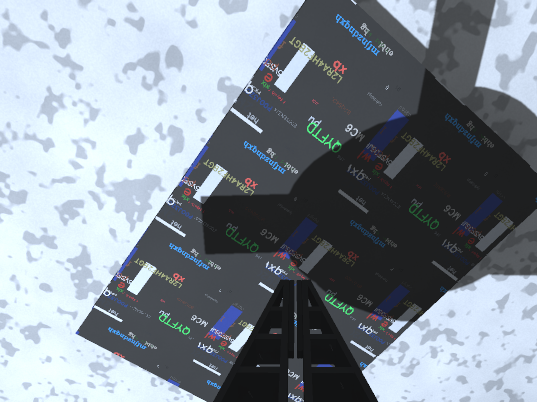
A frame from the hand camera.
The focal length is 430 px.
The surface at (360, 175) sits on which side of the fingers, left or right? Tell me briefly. Pretty sure it's right.
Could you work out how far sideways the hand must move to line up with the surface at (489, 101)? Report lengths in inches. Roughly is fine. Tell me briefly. 3 inches to the right.
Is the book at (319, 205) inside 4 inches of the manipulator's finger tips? yes
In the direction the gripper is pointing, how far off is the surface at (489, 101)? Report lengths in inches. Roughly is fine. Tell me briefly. I'd say 3 inches.
